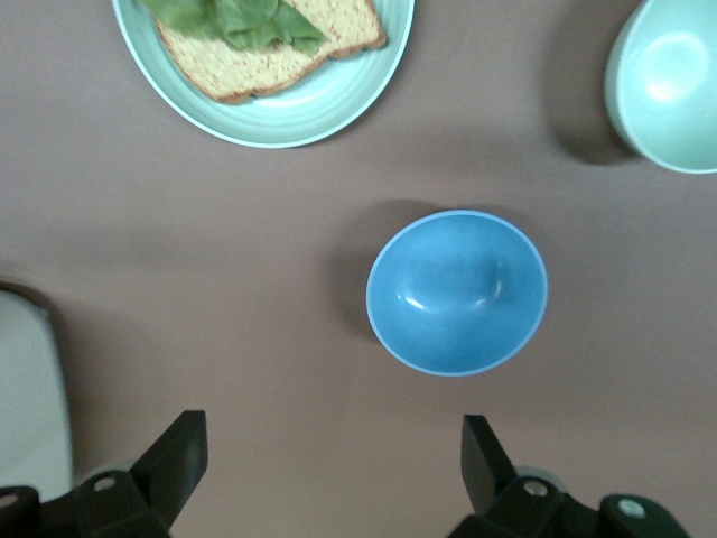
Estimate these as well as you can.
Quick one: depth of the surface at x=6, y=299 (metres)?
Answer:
I'd estimate 0.357 metres.
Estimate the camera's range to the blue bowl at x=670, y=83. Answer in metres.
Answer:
0.317 metres from the camera.
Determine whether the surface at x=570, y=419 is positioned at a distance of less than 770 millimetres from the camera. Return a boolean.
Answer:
true
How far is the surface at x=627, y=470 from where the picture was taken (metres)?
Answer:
0.456 metres.
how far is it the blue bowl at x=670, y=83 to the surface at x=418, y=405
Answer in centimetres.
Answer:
Around 33.8 centimetres.
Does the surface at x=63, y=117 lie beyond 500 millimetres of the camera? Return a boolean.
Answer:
false
